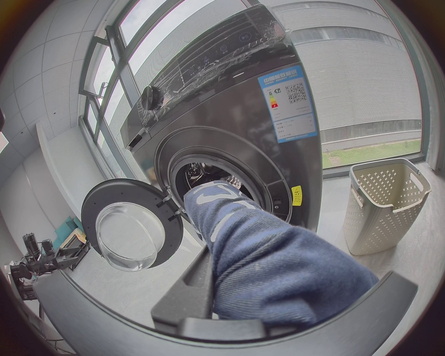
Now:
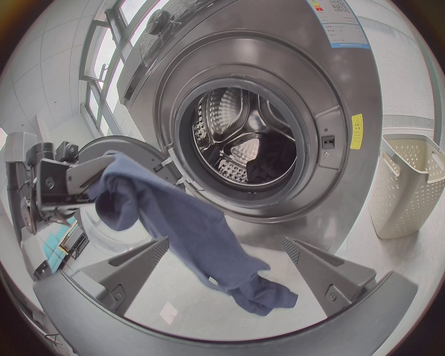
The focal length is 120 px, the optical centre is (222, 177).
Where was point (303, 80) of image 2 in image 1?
[256, 164]
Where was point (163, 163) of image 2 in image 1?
[163, 200]
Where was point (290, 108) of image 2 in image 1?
[248, 180]
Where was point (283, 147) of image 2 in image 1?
hidden
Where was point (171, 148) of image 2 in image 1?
[169, 189]
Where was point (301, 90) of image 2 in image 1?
[255, 170]
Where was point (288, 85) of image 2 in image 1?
[246, 166]
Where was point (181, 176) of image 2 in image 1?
[178, 208]
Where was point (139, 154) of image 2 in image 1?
[145, 195]
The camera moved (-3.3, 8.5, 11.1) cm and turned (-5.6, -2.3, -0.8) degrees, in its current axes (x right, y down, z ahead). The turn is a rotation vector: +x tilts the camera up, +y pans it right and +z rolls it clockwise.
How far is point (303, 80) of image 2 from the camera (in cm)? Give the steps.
In image 1: (256, 164)
Lens distortion: too large to triangulate
Depth by eye: about 11.7 cm
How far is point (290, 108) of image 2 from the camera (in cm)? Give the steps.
In image 1: (248, 180)
Lens distortion: too large to triangulate
Depth by eye: about 14.9 cm
